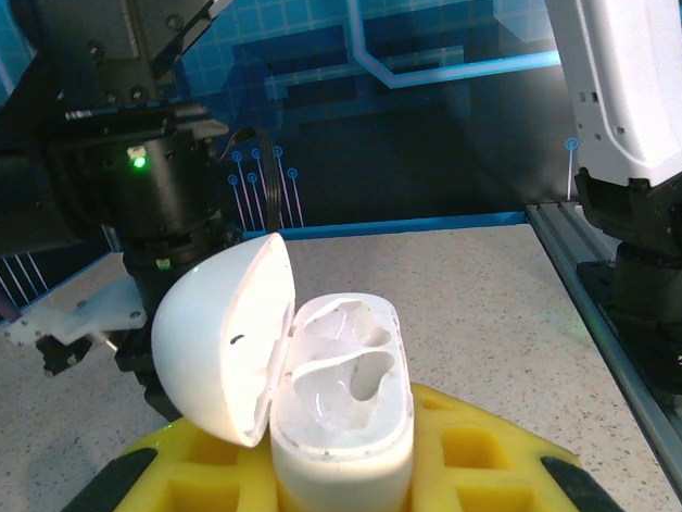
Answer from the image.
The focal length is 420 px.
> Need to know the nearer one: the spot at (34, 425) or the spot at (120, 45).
the spot at (120, 45)
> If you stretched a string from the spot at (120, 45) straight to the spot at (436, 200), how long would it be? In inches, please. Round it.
22 inches
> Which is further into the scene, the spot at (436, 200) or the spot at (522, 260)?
the spot at (436, 200)
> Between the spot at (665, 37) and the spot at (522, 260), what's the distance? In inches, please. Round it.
11 inches
